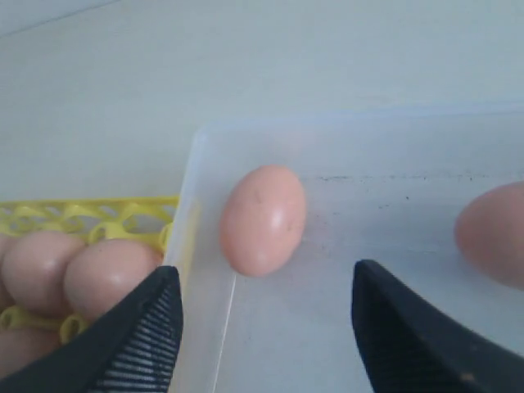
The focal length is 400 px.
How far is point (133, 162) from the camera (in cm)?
29.7
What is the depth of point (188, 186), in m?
0.19
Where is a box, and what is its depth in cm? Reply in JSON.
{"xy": [390, 176], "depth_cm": 21.4}
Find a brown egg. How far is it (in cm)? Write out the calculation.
Position in the image: (263, 221)
Edges: (245, 274), (281, 166)
Apparent size = √((281 - 245)² + (274 - 166)²) = 114 px
True size ≈ 5.6 cm
Depth = focal length × true size / apparent size = 400 × 5.6 / 114 = 19.6 cm
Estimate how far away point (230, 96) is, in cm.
28.6
